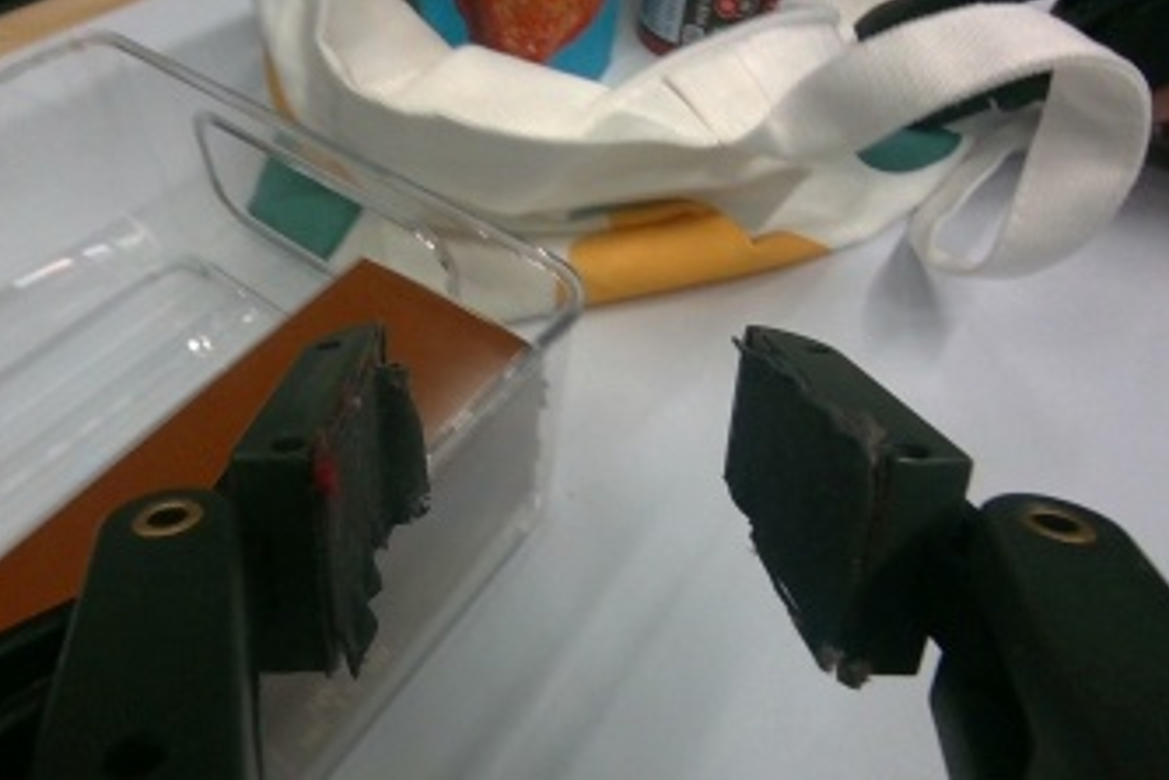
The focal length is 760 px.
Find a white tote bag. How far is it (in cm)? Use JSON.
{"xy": [708, 169], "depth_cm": 20.8}
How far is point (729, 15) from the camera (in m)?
0.310
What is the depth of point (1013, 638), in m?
0.056
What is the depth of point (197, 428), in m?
0.138
